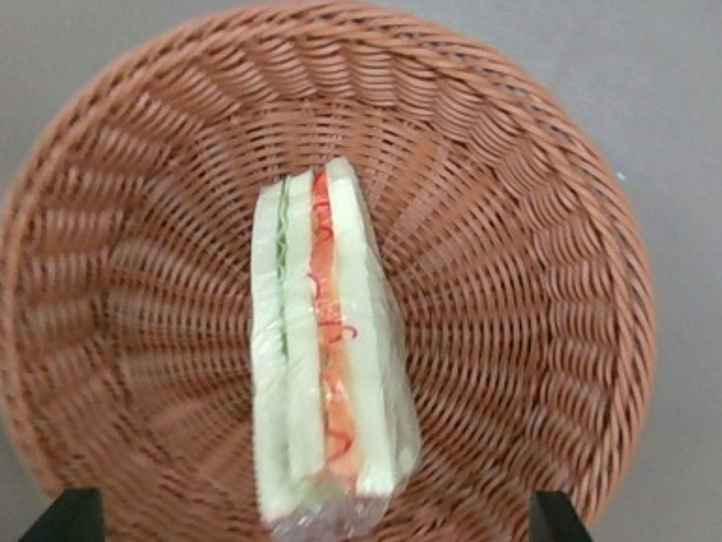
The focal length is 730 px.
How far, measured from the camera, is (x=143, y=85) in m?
0.302

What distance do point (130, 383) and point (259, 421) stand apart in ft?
0.447

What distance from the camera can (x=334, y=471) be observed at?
0.248 meters

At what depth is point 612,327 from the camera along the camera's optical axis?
0.304 metres

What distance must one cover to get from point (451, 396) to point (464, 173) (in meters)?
0.108

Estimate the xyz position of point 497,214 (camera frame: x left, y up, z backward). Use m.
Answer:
(-0.064, 0.026, -0.340)

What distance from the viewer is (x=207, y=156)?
0.344 meters

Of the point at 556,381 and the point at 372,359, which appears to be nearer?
the point at 372,359

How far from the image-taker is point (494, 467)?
0.360m

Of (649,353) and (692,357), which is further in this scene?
(692,357)

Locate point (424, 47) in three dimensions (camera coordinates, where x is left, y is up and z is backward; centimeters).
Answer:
(-2.5, 8.7, -28.3)

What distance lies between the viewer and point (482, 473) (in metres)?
0.361

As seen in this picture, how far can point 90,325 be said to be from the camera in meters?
0.361

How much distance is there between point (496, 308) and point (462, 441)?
70 mm

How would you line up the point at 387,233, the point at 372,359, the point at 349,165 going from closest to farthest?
the point at 372,359
the point at 349,165
the point at 387,233

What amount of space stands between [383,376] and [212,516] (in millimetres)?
161

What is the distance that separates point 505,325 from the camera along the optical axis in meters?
0.345

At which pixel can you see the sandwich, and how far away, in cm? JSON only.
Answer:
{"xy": [319, 353], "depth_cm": 26.9}
